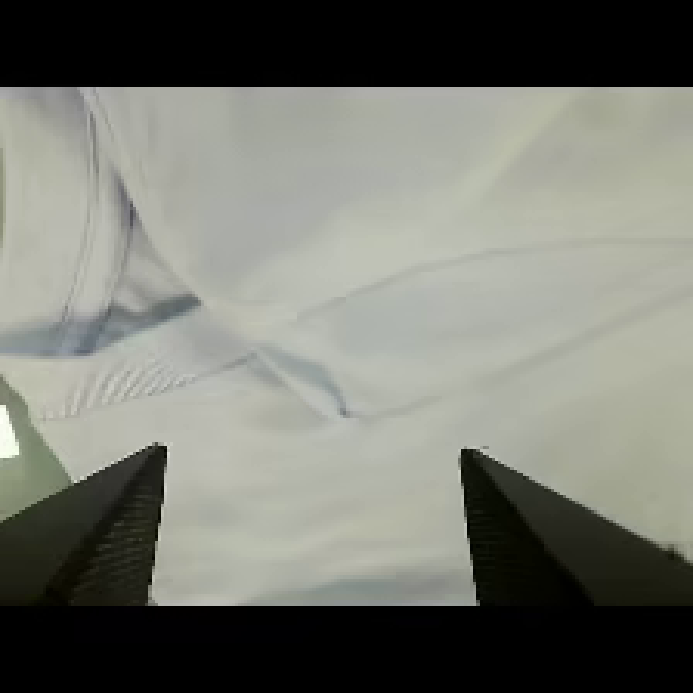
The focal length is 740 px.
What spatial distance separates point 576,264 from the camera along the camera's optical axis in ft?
0.807

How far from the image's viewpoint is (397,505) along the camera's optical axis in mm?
289

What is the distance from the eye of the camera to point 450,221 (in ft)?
0.750

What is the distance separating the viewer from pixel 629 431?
0.292m

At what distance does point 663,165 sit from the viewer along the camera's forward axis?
0.765ft

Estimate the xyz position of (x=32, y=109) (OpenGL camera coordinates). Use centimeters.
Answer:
(-7.4, 6.4, -19.0)

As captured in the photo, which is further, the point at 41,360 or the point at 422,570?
the point at 422,570

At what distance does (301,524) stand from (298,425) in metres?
0.048

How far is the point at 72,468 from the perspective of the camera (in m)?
0.251

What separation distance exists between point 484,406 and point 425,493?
0.043 meters

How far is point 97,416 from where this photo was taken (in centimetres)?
24.1

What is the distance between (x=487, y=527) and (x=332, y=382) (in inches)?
5.91

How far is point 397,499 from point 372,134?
0.142 metres

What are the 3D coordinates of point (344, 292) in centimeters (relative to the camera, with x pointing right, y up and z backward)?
(0.7, 2.1, -23.5)

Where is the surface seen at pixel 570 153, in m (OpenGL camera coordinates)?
(0.075, 0.062, -0.225)

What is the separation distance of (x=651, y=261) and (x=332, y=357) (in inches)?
4.44

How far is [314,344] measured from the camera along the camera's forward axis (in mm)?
243

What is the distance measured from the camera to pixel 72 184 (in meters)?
0.201

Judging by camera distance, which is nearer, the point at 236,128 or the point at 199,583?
the point at 236,128

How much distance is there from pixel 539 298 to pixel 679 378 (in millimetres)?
75
